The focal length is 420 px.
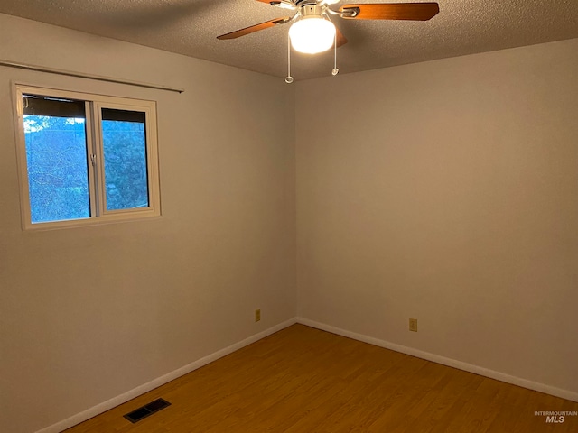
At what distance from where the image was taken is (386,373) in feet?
10.8

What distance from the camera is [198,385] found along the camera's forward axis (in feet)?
10.2

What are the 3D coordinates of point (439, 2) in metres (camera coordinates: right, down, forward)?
(0.75, -1.07, 2.11)

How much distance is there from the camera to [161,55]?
297 centimetres

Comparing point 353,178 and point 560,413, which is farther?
point 353,178

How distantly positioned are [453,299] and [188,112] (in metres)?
2.52

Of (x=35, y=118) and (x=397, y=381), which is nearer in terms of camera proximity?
(x=35, y=118)

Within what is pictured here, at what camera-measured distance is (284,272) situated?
13.7 ft

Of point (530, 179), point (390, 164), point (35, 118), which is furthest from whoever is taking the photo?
point (390, 164)

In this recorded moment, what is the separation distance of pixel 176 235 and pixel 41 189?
3.19 ft

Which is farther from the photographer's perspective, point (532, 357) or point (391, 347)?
point (391, 347)

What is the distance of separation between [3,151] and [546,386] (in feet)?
12.4

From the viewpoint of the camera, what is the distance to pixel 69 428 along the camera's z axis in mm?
2600

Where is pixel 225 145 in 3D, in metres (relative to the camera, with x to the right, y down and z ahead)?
(-0.53, -0.59, 3.47)

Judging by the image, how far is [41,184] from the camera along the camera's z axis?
248cm

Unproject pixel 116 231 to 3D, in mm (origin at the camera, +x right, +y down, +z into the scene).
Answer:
(-1149, 100, 2807)

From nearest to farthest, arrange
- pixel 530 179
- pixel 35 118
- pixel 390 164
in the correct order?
pixel 35 118 < pixel 530 179 < pixel 390 164

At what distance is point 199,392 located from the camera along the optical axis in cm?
302

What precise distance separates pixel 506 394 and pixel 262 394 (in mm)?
1720

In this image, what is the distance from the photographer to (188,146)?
320cm

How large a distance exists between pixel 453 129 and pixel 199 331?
2548 mm

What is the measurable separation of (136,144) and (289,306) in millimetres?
2227

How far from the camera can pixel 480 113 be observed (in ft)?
10.1
